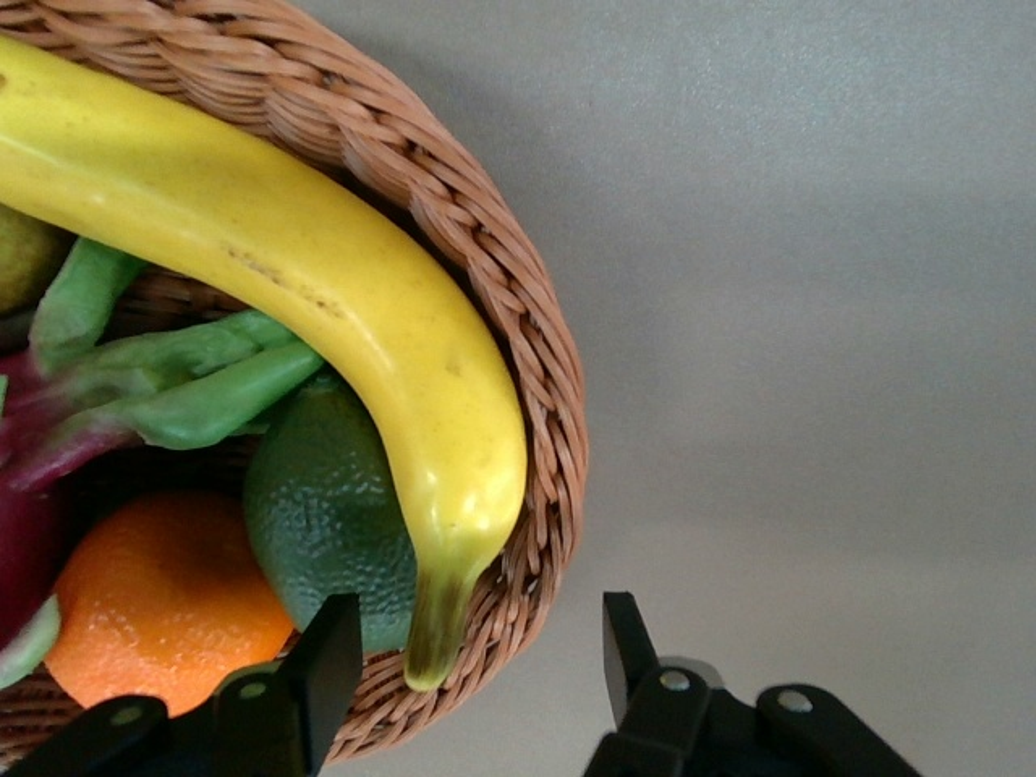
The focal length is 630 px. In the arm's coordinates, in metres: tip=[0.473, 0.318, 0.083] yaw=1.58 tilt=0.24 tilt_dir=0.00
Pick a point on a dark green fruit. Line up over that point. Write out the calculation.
Dark green fruit: at (334, 510)
Where the gripper would land: (485, 547)
Gap right in the picture ≈ -0.039 m
Gap up in the picture ≈ 0.024 m
Picture right, in the arm's axes = (cos(yaw), sin(yaw)) = (cos(1.58), sin(1.58)) = (-0.009, 1.000)
Picture up, in the arm's axes = (-sin(yaw), cos(yaw)) = (-1.000, -0.009)
Move = gap right · picture right + gap up · picture up = -0.039 · (-0.009, 1.000) + 0.024 · (-1.000, -0.009) = (-0.024, -0.039) m
Goal = tip + move = (0.473, 0.318) + (-0.024, -0.039) = (0.449, 0.279) m
Distance to move = √((-0.024)² + (-0.039)²) = 0.046 m
Lined up before the move (within 0.02 m)? 0.046 ≥ 0.02, so no
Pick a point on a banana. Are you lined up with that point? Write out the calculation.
Banana: at (292, 275)
Where the gripper would land: (485, 547)
Gap right in the picture ≈ -0.043 m
Gap up in the picture ≈ 0.087 m
Picture right, in the arm's axes = (cos(yaw), sin(yaw)) = (cos(1.58), sin(1.58)) = (-0.009, 1.000)
Picture up, in the arm's axes = (-sin(yaw), cos(yaw)) = (-1.000, -0.009)
Move = gap right · picture right + gap up · picture up = -0.043 · (-0.009, 1.000) + 0.087 · (-1.000, -0.009) = (-0.087, -0.044) m
Goal = tip + move = (0.473, 0.318) + (-0.087, -0.044) = (0.386, 0.274) m
Distance to move = √((-0.087)² + (-0.044)²) = 0.097 m
Lined up (within 0.02 m)? 0.097 ≥ 0.02, so no
